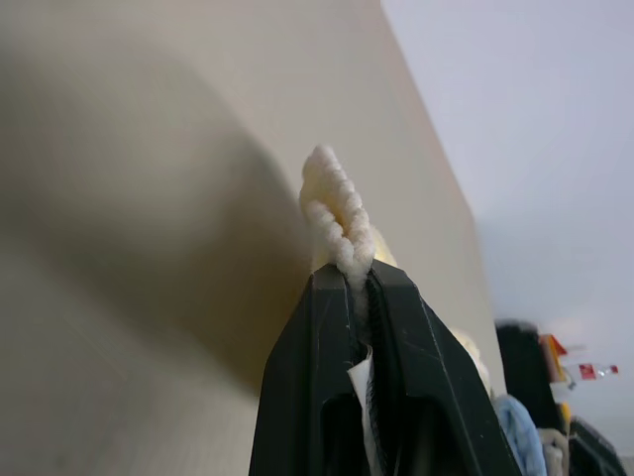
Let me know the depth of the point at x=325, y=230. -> 3.8in
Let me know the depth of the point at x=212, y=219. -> 5.7in
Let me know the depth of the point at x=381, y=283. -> 3.0in
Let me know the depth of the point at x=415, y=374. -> 2.4in
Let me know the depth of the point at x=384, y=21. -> 23.2in
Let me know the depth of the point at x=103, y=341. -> 3.8in
